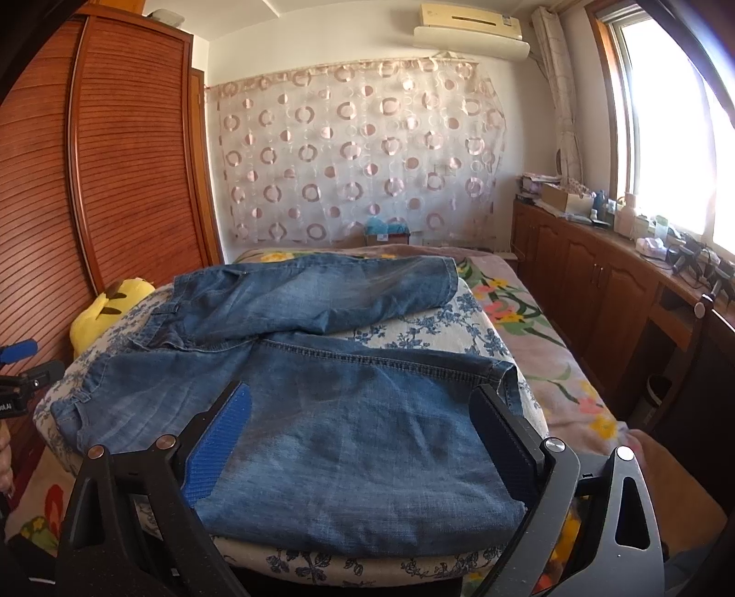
From the look of it, the spot at (270,132) is 1.8 m from the camera.
The spot at (185,162) appears at a camera distance of 1.1 m.
The direct distance between the spot at (261,198) and the spot at (394,291) works out to 2.1 m.
The 3D distance between the spot at (185,162) and the spot at (279,241) comes to 1.2 m.
The actual distance between the spot at (322,281) and the spot at (270,132) is close to 2.0 m.
The spot at (322,281) has a depth from the camera of 0.5 m.
The spot at (279,241) lies at roughly 2.3 m from the camera.
The distance from the camera to the spot at (280,90) is 1.7 m.
